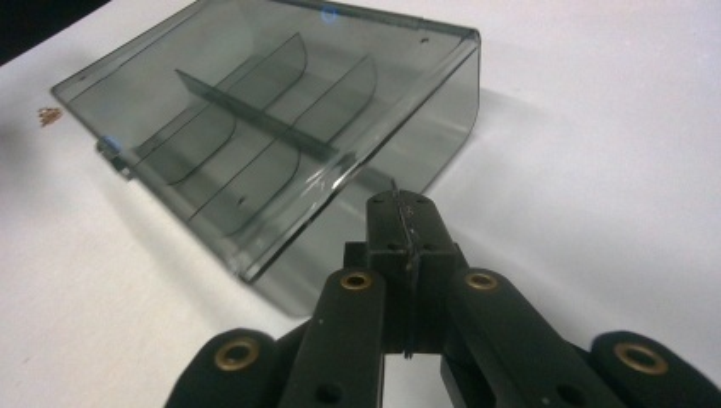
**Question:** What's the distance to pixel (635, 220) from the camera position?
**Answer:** 132mm

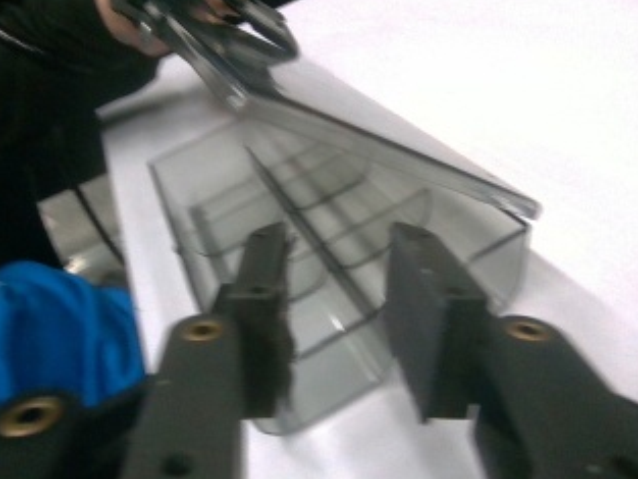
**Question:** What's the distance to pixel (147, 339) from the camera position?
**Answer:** 227mm

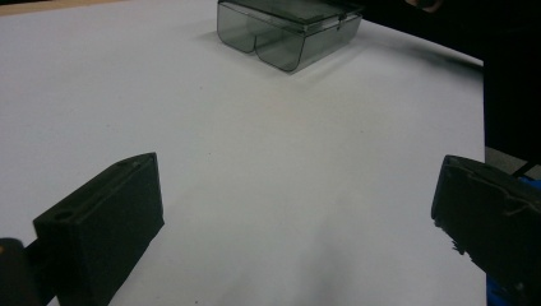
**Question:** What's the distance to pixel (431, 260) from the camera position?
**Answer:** 164mm

